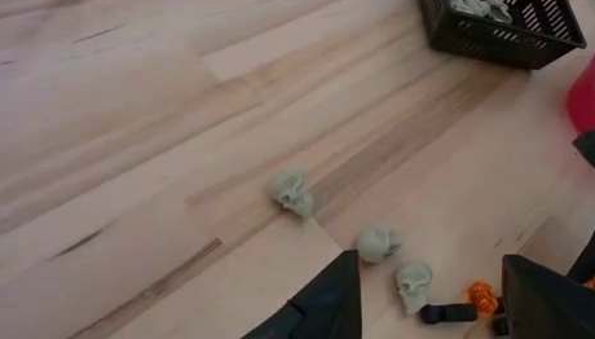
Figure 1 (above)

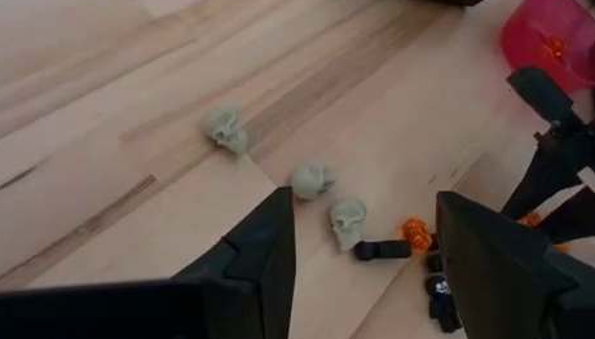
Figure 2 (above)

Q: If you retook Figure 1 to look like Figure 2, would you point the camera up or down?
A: down
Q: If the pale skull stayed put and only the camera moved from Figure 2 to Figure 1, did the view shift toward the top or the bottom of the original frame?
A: the top
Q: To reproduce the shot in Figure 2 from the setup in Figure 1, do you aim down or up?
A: down
